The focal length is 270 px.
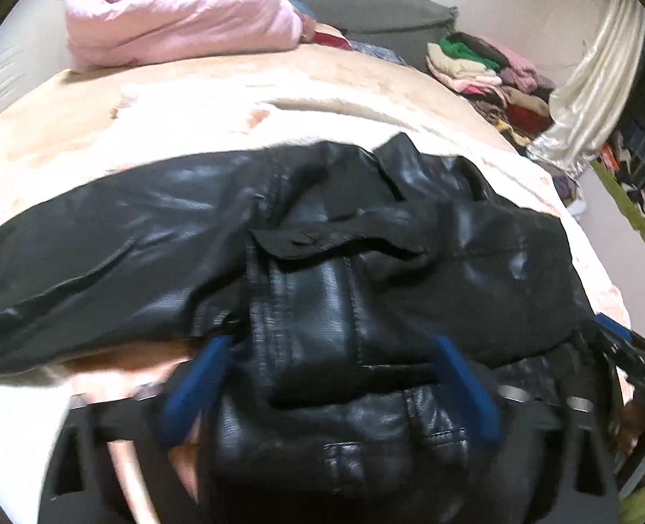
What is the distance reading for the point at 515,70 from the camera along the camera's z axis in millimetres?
1017

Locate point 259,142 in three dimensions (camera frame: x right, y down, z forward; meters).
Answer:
(-0.068, -0.127, 0.264)

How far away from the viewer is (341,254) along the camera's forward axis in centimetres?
14.8

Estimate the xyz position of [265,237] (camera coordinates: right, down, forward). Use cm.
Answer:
(-3.0, -1.3, 13.8)

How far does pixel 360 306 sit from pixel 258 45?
3.074 feet

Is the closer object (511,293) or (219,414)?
(219,414)

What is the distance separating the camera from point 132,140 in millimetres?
239

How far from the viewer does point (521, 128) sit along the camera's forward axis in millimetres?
1252

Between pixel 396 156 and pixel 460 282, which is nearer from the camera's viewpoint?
pixel 460 282

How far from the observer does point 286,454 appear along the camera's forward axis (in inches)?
4.01

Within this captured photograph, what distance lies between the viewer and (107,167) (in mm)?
190

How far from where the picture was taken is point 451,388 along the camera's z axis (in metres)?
0.084

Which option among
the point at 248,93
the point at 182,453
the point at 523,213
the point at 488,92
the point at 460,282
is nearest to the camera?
the point at 182,453

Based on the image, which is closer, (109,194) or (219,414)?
(219,414)

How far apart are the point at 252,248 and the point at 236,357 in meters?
0.056

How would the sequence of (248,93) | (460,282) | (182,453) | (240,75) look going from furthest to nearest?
(240,75), (248,93), (460,282), (182,453)

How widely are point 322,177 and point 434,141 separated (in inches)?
12.82

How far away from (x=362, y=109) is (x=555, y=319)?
1.366 ft

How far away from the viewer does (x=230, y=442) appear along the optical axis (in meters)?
0.099

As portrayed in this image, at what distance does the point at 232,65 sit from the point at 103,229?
63.0cm

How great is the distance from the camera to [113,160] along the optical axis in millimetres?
193

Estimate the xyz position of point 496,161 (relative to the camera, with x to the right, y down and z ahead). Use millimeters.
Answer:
(394, -230, 492)

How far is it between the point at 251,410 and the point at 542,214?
0.423 m
